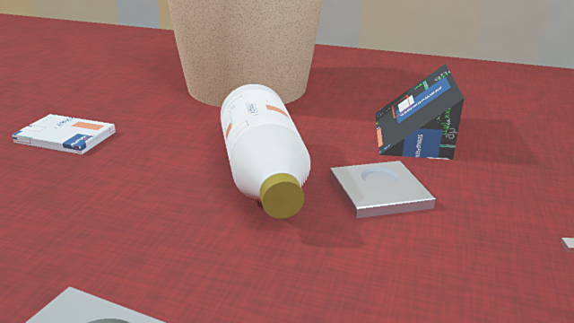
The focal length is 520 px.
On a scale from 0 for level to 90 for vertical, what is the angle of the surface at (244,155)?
59 degrees

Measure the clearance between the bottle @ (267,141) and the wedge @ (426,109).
3.5 inches

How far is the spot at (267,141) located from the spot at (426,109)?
7.5 inches

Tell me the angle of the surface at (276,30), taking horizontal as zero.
83 degrees

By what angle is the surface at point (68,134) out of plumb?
90 degrees

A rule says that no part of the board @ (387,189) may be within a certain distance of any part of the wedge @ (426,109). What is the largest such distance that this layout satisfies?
1.1 inches

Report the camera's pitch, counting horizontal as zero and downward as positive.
28 degrees

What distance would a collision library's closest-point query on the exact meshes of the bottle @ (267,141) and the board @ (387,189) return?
1.2 inches

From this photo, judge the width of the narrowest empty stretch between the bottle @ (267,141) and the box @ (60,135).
4.6 inches

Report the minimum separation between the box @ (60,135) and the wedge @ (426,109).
10.5 inches

